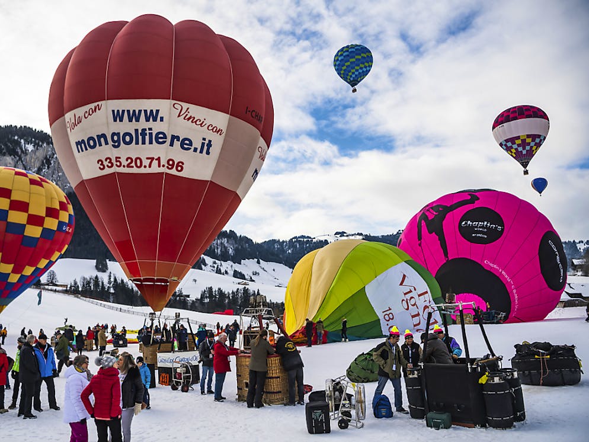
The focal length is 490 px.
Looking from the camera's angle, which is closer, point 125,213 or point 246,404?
point 246,404

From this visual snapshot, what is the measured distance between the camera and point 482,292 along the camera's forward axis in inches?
611

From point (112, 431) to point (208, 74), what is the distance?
9170 mm

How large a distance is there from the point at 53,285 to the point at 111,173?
72647mm

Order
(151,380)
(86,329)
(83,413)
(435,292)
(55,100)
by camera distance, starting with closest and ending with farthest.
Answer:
(83,413) < (151,380) < (55,100) < (435,292) < (86,329)

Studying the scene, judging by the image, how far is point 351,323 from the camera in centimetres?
1391

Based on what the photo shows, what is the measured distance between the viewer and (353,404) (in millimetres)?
6570

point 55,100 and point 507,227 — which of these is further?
point 507,227

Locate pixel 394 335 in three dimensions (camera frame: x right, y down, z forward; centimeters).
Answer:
(140, 160, 682)

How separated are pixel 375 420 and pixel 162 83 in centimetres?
878

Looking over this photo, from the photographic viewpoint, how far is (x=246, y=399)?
25.6 feet

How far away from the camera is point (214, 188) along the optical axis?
12.2m

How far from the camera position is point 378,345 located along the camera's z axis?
6902 mm

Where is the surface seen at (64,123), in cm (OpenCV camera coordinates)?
(-578, -245, 1221)

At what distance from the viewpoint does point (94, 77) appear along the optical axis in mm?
11523

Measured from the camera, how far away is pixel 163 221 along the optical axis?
11.4m

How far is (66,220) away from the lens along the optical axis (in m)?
20.1

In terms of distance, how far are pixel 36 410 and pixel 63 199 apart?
14.6 m

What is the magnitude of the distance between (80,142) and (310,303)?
754 cm

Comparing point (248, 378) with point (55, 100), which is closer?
point (248, 378)

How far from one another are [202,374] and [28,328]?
27.2 metres

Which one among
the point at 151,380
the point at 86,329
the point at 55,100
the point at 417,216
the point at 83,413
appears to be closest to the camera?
the point at 83,413

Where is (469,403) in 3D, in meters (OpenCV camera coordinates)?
(2.02, 2.12, 5.64)
